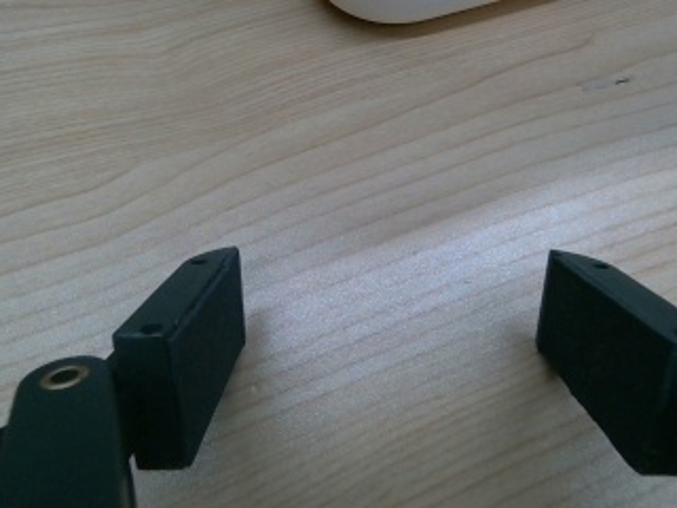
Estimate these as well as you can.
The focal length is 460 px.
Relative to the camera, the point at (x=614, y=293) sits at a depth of 3 in.
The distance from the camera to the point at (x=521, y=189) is 5 in.
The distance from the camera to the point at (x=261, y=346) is 4 in.
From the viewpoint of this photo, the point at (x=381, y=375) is 4 in away.
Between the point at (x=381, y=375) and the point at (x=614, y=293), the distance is 2 in.
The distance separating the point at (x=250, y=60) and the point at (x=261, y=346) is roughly 4 in.
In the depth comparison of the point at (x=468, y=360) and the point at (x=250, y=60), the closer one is the point at (x=468, y=360).
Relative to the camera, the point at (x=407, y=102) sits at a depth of 6 in.
